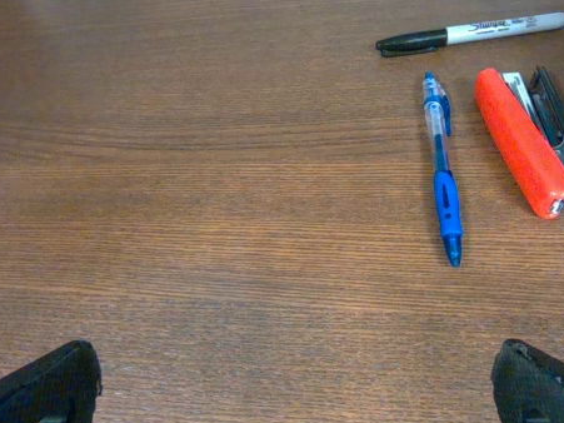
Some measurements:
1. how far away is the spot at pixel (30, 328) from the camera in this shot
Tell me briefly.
Maybe 23.5 cm.
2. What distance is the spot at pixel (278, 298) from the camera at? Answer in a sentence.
The depth is 21.6 cm.
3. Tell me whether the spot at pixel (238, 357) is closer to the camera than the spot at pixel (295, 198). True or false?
True
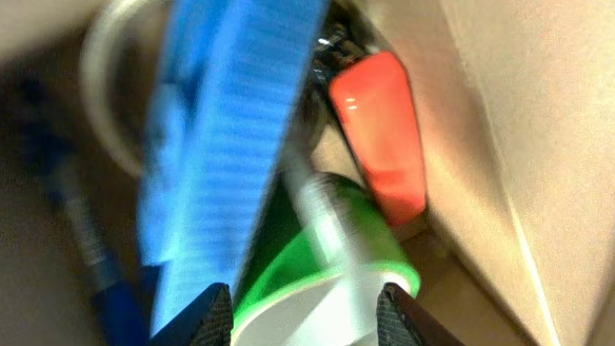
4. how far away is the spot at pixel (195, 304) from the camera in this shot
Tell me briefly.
Maybe 7.8 cm.
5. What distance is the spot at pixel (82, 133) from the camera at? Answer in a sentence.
The depth is 14.9 cm.
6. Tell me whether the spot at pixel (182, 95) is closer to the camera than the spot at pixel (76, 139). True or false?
True
